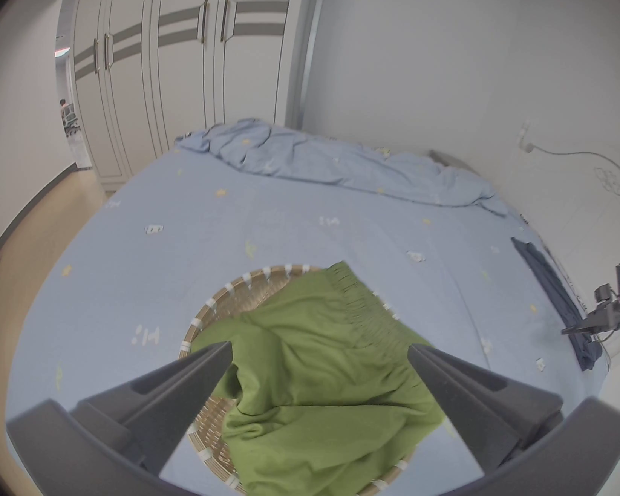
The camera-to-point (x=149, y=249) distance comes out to 33.4 cm.
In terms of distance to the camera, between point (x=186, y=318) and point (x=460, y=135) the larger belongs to point (x=460, y=135).
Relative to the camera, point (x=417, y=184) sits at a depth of 65.3 cm.
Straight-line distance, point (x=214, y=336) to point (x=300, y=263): 21.5 cm.
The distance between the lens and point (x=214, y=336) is 17.3 cm.
